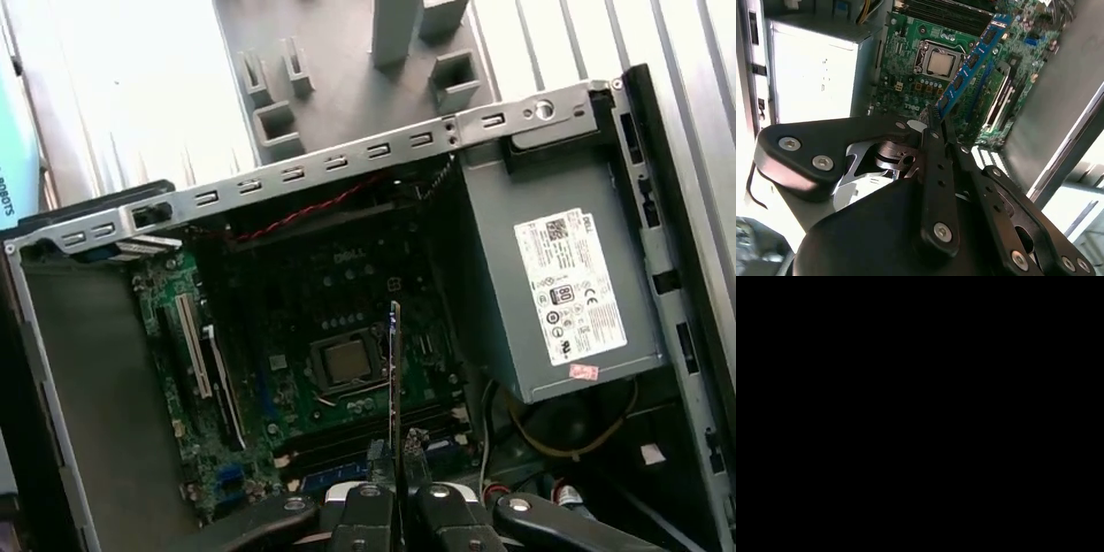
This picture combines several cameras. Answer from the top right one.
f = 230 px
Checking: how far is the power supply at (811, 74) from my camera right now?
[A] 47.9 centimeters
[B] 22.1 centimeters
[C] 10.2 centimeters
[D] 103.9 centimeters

B

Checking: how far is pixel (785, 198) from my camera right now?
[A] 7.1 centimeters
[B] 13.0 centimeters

A

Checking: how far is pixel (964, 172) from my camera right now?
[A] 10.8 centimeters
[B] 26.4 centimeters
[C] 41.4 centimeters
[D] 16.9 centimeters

A

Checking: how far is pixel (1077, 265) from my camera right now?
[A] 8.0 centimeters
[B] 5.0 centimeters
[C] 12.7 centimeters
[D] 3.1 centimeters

A

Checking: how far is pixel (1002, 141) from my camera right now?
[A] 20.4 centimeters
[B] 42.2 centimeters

B

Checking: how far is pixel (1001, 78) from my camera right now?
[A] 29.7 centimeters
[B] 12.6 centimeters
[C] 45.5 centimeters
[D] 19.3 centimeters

A

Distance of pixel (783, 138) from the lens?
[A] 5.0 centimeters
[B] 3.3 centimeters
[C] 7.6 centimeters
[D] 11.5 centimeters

C

